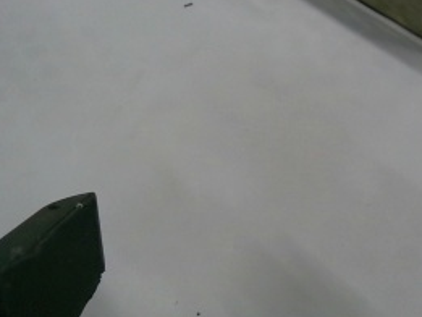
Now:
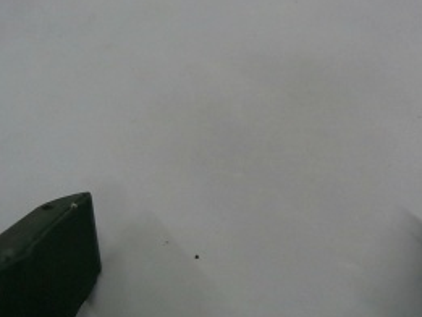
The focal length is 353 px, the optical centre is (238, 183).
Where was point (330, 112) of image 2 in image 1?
[302, 199]
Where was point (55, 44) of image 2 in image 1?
[91, 133]
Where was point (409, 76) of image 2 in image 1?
[364, 170]
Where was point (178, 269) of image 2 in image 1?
out of view
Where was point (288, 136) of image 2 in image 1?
[269, 219]
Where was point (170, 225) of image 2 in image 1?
[180, 288]
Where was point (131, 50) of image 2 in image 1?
[151, 141]
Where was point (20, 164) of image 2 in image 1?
hidden
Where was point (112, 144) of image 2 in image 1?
[137, 222]
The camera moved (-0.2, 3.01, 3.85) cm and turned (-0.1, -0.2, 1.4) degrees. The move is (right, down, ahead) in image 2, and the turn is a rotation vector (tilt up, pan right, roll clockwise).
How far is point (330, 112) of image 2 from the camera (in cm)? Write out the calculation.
Same point in image 1: (302, 199)
Lens distortion: small
Without the rotation = (302, 199) rotated by (0.1, 0.2, -1.4) degrees = (304, 197)
Shift in y = 197 - 112 = 85 px
Pixels from centre = 197 - 183 = 14 px
Depth = (focal length * move down - pixels from centre * move ahead) / shift = (353 * 3.01 - 14 * 3.85) / 85 = (1062.53 - 53.9) / 85 = 1008.63 / 85 = 11.9 cm
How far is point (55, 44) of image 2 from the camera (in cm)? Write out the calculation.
Same point in image 1: (91, 133)
Lens distortion: small
Without the rotation = (91, 133) rotated by (0.1, 0.2, -1.4) degrees = (91, 136)
Shift in y = 136 - 44 = 92 px
Pixels from centre = 136 - 183 = -47 px
Depth = (focal length * move down - pixels from centre * move ahead) / shift = (353 * 3.01 - (-47) * 3.85) / 92 = (1062.53 - (-180.95)) / 92 = 1243.48 / 92 = 13.5 cm
